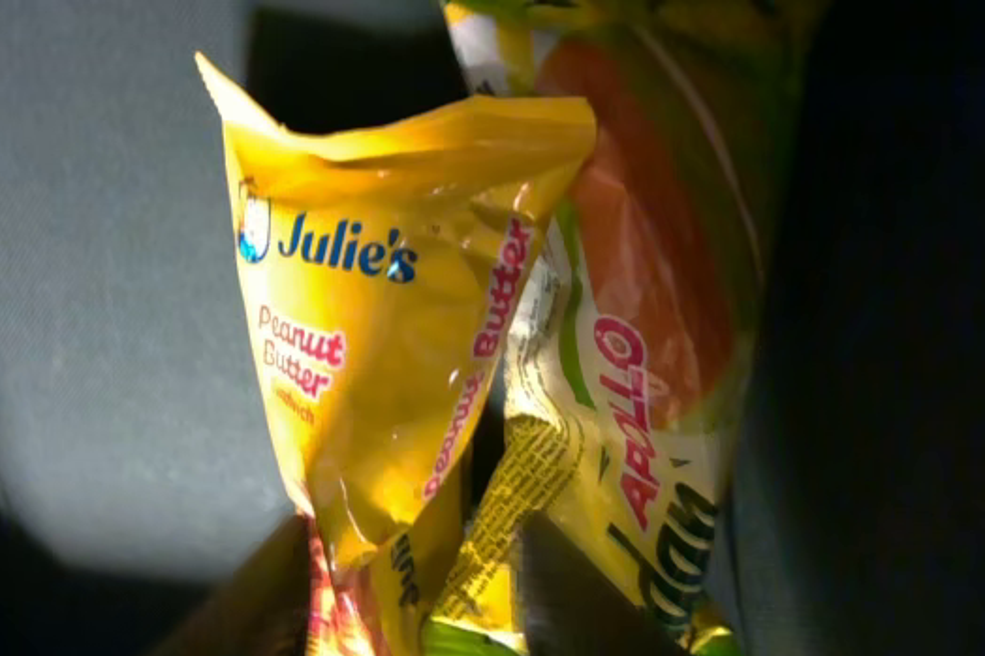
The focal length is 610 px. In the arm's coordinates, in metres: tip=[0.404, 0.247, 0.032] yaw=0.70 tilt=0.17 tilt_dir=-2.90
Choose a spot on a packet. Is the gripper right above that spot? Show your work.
Packet: at (390, 215)
Where the gripper would land: (406, 559)
Offset right in the image ≈ -0.002 m
Offset up in the image ≈ 0.052 m
Image right, in the arm's axes = (cos(yaw), sin(yaw)) = (cos(0.70), sin(0.70)) = (0.765, 0.644)
Image up, in the arm's axes = (-sin(yaw), cos(yaw)) = (-0.644, 0.765)
Move = offset right × image right + offset up × image up = -0.002 × (0.765, 0.644) + 0.052 × (-0.644, 0.765) = (-0.035, 0.038) m
New position = tip + move = (0.404, 0.247) + (-0.035, 0.038) = (0.369, 0.285) m
Length of the move = √((-0.035)² + 0.038²) = 0.052 m
Lined up (within 0.02 m)? 0.052 ≥ 0.02, so no
